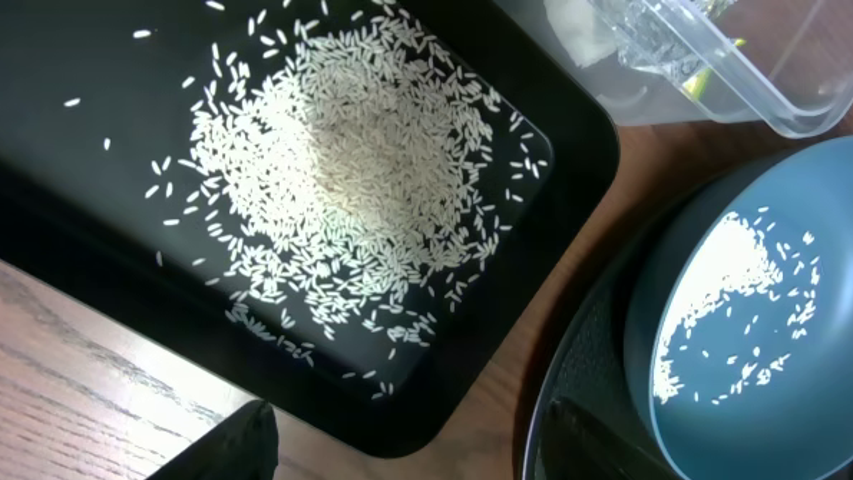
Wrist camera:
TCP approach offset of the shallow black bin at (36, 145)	12.5 centimeters
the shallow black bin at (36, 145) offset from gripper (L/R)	left 15.7 centimeters
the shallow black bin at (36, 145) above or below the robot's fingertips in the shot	above
